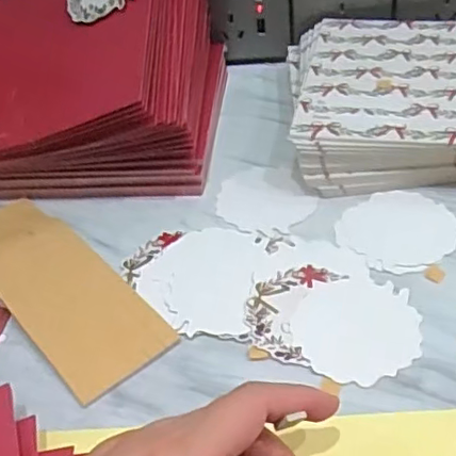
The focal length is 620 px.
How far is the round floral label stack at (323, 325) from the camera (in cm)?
34.3
